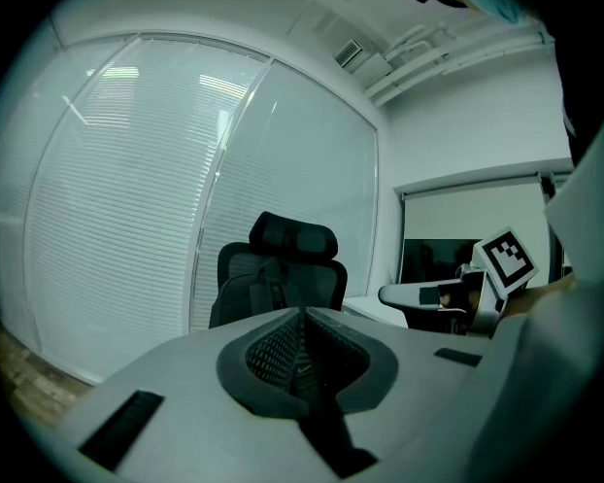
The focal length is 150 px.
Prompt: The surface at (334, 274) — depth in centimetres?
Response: I'd say 65.8 cm.

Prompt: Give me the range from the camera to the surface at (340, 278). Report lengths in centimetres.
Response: The camera is 65.8 cm from the surface at (340, 278).

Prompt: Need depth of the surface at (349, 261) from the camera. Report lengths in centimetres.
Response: The depth is 102.2 cm.

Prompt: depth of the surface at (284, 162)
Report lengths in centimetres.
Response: I'd estimate 75.8 cm.

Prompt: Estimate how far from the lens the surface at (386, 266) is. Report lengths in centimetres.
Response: The camera is 128.4 cm from the surface at (386, 266).

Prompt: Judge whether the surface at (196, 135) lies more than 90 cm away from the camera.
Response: no

